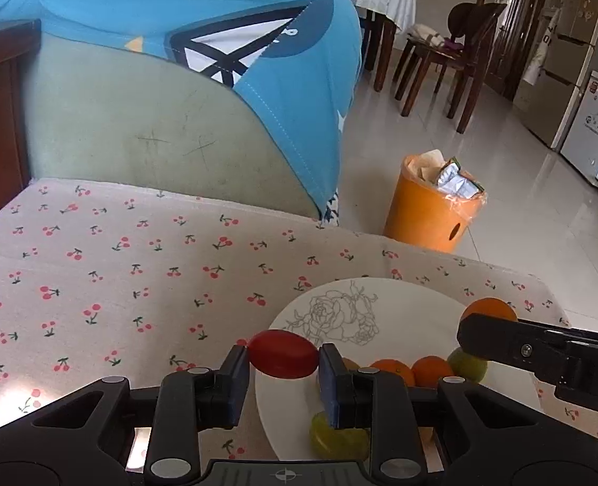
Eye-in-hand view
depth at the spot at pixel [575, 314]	94.6 centimetres
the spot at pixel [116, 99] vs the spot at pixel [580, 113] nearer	The spot at pixel [116, 99]
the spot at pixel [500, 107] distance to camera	338.2 centimetres
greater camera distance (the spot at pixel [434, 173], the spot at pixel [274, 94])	The spot at pixel [434, 173]
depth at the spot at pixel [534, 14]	340.5 centimetres
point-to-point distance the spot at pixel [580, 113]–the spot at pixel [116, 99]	305.9 centimetres
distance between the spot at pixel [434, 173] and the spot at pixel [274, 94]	60.9 centimetres
